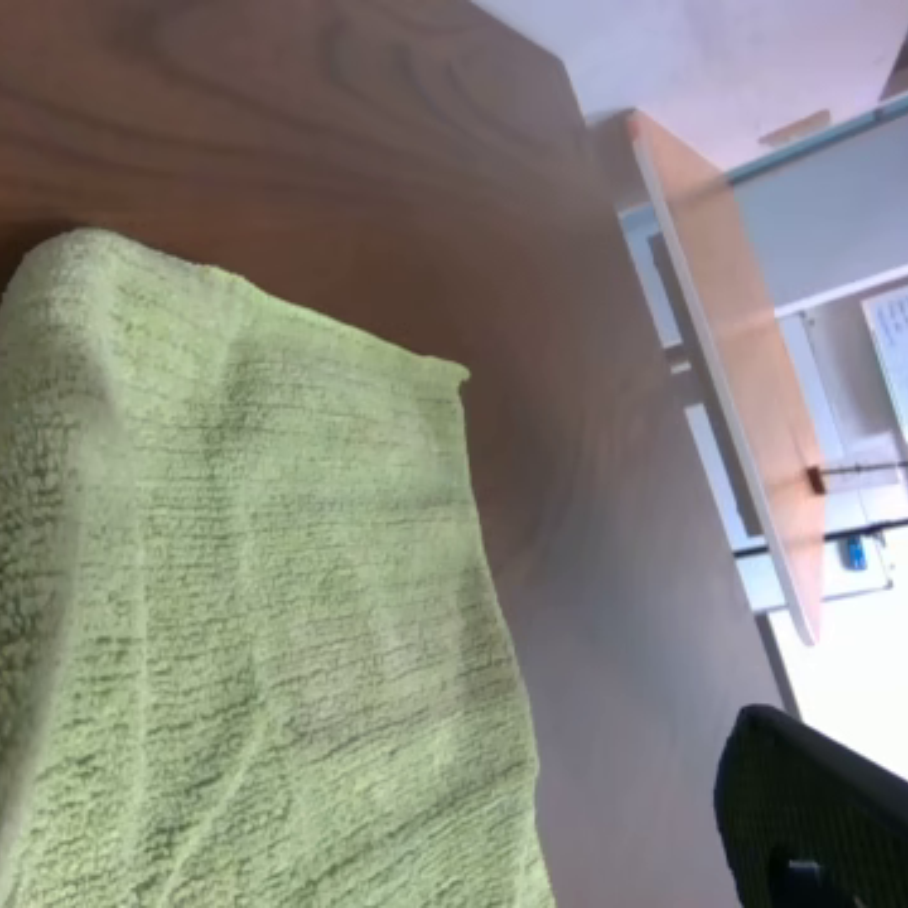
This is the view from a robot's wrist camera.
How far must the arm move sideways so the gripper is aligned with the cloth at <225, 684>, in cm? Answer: left by 2.7 cm
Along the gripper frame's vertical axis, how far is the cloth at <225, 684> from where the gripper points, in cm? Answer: down by 7.1 cm
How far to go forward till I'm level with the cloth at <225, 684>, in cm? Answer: 8.9 cm
